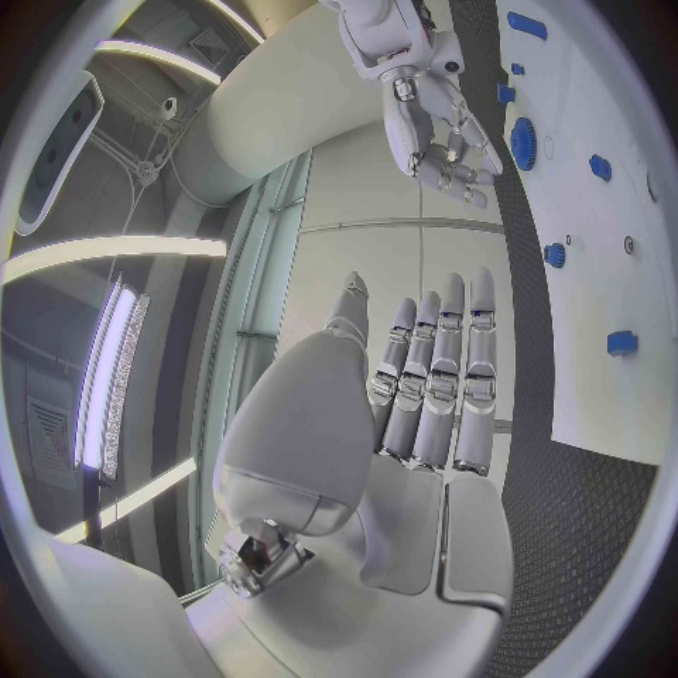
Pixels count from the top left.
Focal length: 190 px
| the point at (301, 161) z-depth | 185.4 cm |
| the point at (399, 270) observed depth | 94.5 cm |
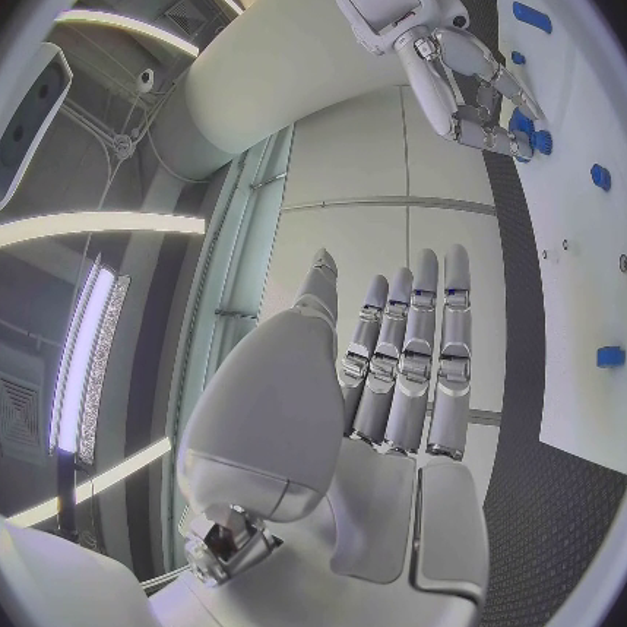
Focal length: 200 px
| the point at (152, 472) z-depth | 127.1 cm |
| the point at (253, 290) observed depth | 176.5 cm |
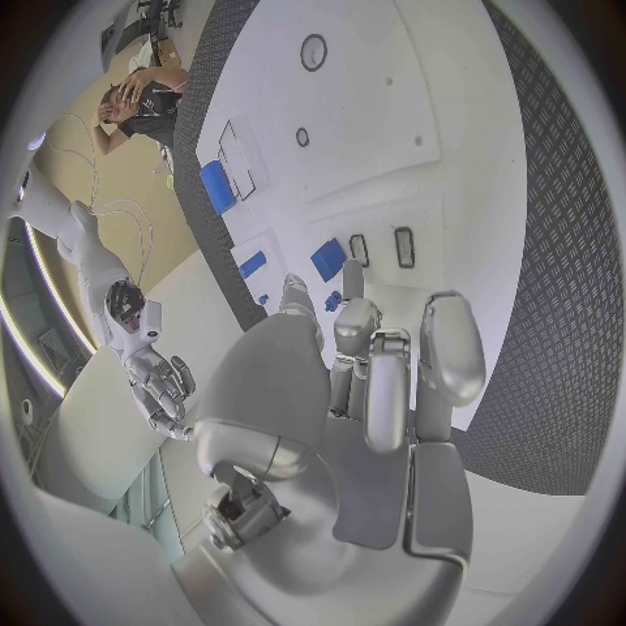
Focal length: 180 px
| the point at (402, 149) z-depth | 7.5 cm |
| the point at (449, 256) observed depth | 9.2 cm |
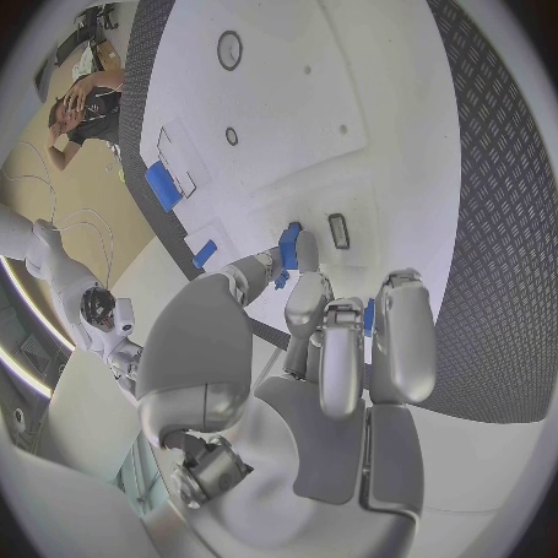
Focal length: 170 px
| the point at (334, 109) z-depth | 6.6 cm |
| the point at (296, 118) observed depth | 7.8 cm |
